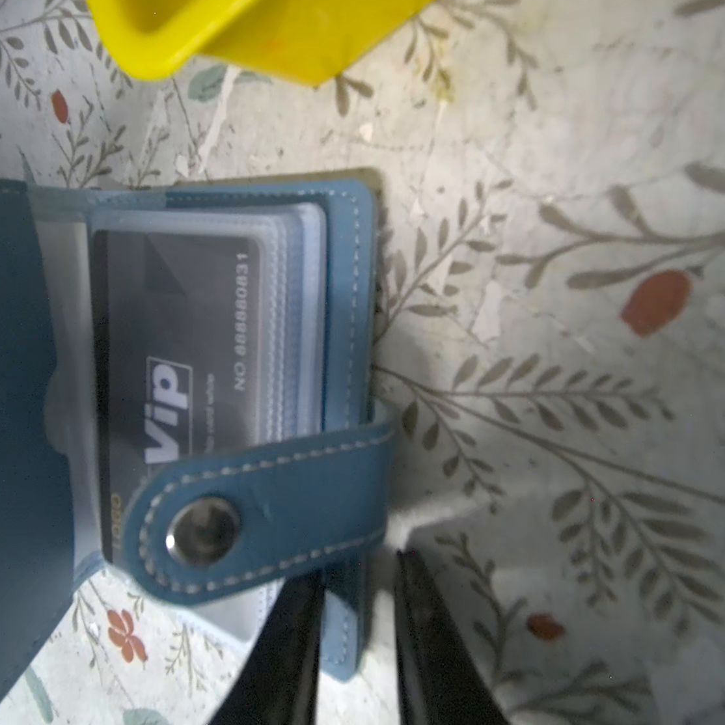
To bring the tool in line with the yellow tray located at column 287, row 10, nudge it left.
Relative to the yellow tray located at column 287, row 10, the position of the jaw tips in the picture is lower.
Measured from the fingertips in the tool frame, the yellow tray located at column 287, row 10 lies 1.1 cm to the left, 9.7 cm up and 0.9 cm forward.
